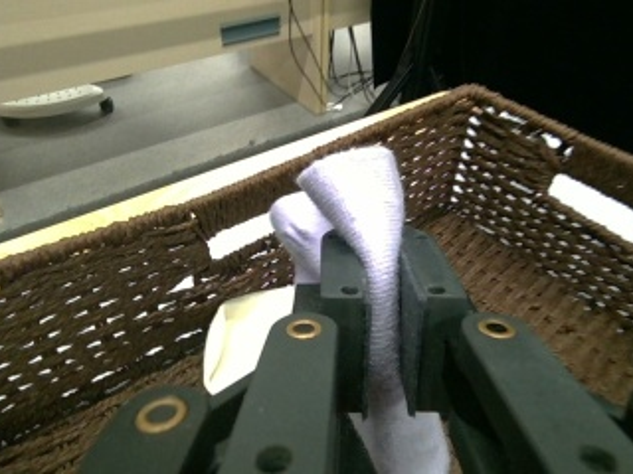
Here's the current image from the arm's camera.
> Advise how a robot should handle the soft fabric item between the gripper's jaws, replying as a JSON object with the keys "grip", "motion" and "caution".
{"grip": "gentle but firm pinch on the fabric", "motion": "lift slowly straight up until it clears the sides", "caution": "keep the fabric from snagging on the weave"}
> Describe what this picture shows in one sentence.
A dark gripper pinches a pale, soft knitted item, which looks like a sock, above a brown woven basket, with a grey floor and some furniture in the background.
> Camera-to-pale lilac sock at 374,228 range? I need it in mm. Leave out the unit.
97
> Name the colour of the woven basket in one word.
Brown
